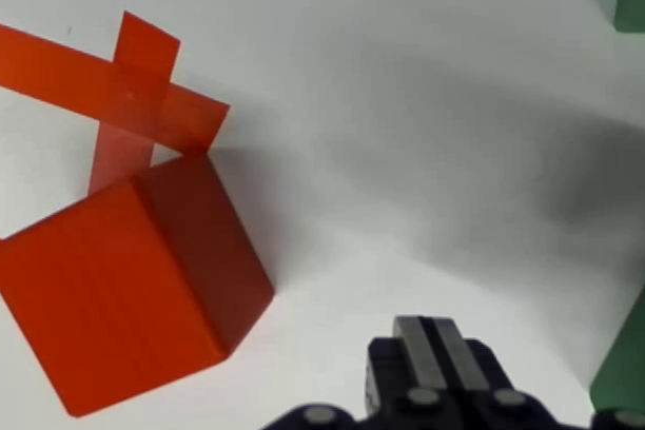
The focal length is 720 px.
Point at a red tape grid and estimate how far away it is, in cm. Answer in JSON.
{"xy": [148, 111], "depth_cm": 21.1}
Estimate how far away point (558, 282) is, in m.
0.200
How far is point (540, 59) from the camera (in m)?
0.184
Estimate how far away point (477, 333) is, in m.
0.209
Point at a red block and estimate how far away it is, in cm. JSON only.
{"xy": [133, 285], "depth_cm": 17.2}
